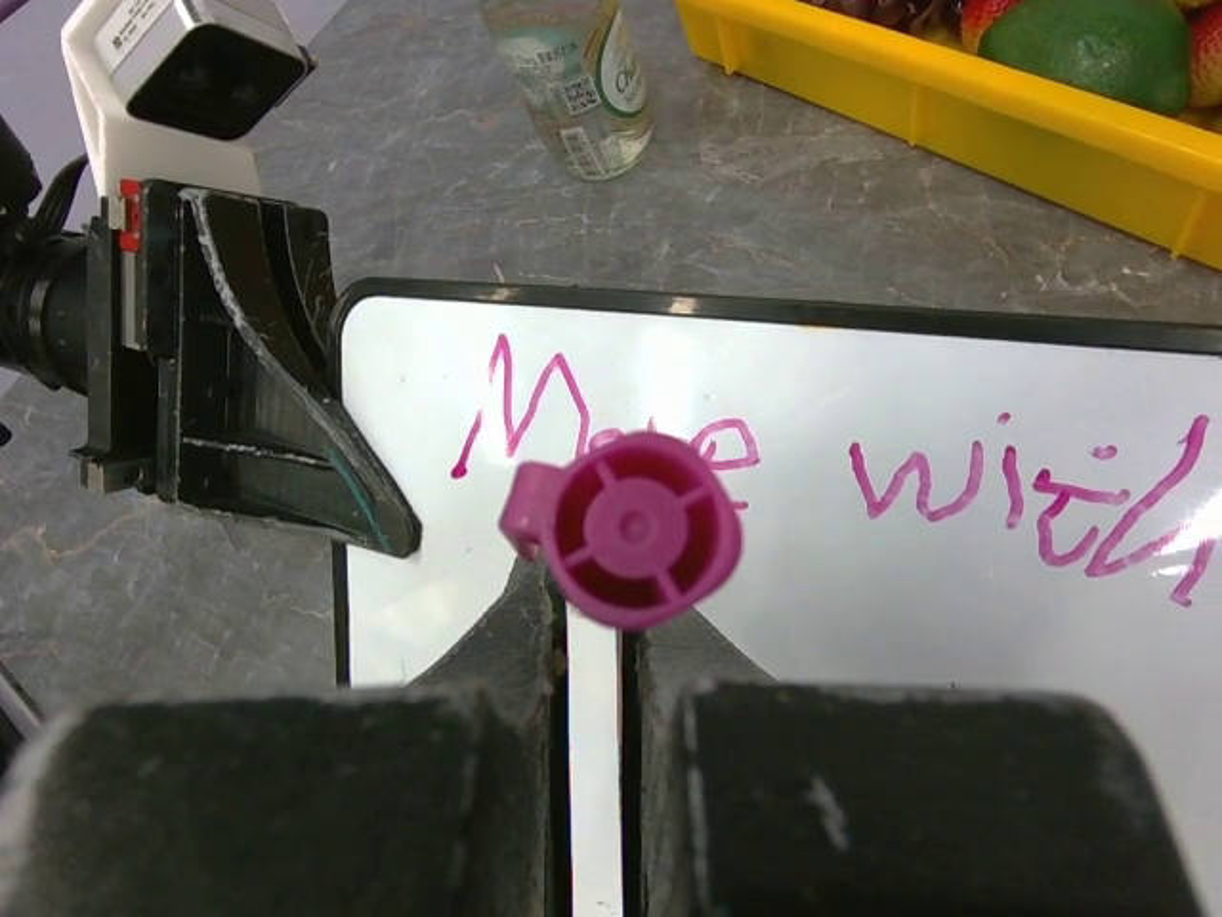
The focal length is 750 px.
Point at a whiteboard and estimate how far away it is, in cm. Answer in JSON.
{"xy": [978, 507], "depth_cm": 16.2}
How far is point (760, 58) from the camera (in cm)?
40.0
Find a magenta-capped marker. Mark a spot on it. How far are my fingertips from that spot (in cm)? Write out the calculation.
Where the fingertips would meet: at (595, 551), depth ≈ 14.9 cm
Magenta-capped marker: at (634, 526), depth ≈ 6.8 cm
Forward = object depth - fingertip depth = 6.8 - 14.9 = -8.1 cm
Right of the fingertips ≈ 0.5 cm
Down from the fingertips ≈ -1.2 cm
Distance = √(forward² + right² + down²) = √((-8.1)² + 0.5² + (-1.2)²) = 8.2 cm
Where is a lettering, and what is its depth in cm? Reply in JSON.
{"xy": [1104, 553], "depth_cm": 15.2}
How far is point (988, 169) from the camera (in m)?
0.337
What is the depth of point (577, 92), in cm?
37.5
